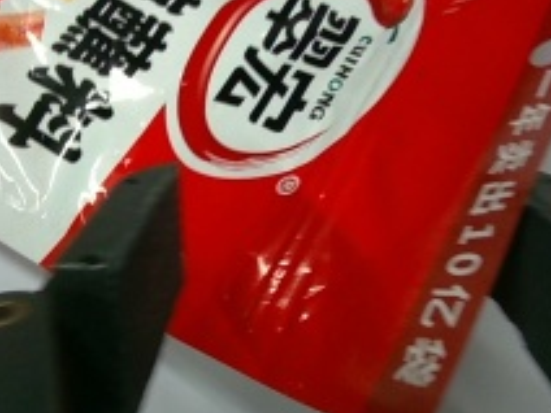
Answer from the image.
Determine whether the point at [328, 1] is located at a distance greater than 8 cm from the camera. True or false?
True.
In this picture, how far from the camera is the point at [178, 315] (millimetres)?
124 mm.
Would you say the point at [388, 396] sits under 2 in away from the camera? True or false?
False.
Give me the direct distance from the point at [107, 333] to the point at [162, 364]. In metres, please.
0.066 m.
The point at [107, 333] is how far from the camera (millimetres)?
71 mm.
